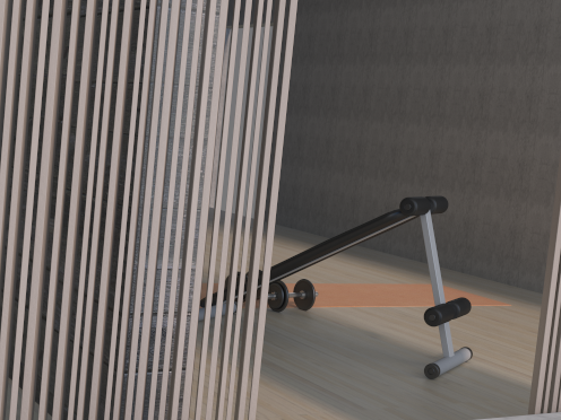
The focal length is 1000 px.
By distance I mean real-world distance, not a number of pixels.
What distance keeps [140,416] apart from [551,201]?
5401 mm

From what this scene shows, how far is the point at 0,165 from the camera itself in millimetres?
1977

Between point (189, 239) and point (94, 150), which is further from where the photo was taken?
point (189, 239)

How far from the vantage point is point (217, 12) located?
275cm

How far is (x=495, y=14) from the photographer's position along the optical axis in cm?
765

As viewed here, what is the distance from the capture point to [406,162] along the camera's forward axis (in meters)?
8.47

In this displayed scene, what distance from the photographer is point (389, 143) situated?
28.5 feet

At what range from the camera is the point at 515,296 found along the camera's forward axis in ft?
22.6

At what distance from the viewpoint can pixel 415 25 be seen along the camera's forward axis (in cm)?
845

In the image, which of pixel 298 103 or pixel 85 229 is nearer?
pixel 85 229

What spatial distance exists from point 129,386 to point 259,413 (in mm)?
1347

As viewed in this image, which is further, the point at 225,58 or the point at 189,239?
the point at 225,58

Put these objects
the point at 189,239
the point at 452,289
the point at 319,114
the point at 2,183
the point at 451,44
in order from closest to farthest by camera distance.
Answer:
1. the point at 2,183
2. the point at 189,239
3. the point at 452,289
4. the point at 451,44
5. the point at 319,114

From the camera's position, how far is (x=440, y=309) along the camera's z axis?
4.25 m

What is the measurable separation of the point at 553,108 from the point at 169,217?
17.9ft

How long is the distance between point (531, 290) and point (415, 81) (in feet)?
7.03

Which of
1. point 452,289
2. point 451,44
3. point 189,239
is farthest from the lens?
point 451,44

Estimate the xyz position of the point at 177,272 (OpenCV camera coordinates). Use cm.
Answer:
(-23, 14, 221)

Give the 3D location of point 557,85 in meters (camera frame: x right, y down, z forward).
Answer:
(1.95, -0.88, 7.10)

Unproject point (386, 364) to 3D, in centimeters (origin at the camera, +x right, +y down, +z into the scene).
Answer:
(46, 68, 443)

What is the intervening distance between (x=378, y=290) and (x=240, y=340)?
81.1 inches

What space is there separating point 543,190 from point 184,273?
5.38 meters

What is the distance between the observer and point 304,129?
982 cm
